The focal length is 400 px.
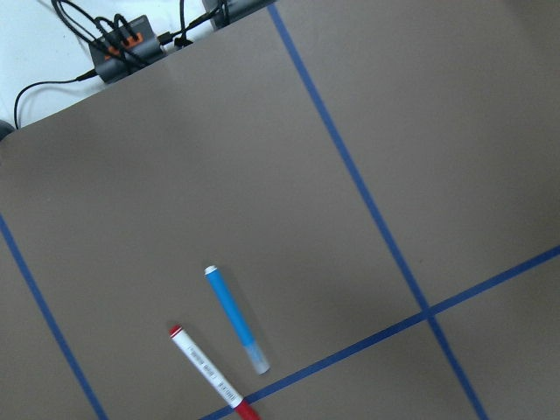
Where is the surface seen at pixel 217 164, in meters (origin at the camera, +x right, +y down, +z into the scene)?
(-0.073, -0.051, 0.466)

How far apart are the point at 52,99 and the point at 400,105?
18.84 inches

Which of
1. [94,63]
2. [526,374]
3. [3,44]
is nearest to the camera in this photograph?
[526,374]

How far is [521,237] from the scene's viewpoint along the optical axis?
0.451 m

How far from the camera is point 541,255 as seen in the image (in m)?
0.450

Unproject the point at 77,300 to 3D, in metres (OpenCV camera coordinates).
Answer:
(-0.237, 0.108, 0.471)

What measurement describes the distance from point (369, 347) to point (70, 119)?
43.6 centimetres

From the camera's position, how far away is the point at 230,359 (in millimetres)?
464

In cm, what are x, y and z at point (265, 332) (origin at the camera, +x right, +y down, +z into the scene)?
(-1.7, 14.3, 46.2)

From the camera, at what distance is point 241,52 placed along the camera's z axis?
18.33 inches

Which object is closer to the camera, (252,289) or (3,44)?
(252,289)

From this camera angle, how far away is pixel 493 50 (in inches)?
17.85

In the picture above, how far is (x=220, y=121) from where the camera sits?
466 millimetres

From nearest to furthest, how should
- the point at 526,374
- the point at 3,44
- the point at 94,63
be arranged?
the point at 526,374 < the point at 94,63 < the point at 3,44

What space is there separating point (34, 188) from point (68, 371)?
21.8 cm

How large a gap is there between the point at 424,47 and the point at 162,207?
1.152 feet

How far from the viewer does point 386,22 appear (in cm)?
45.9

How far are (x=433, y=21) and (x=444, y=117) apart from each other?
4.34 inches

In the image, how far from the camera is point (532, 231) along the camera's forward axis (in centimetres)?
45.0

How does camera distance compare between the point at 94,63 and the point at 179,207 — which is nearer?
the point at 179,207

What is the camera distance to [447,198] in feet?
1.491

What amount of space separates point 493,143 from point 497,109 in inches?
1.49

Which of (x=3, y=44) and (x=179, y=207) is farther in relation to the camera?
(x=3, y=44)
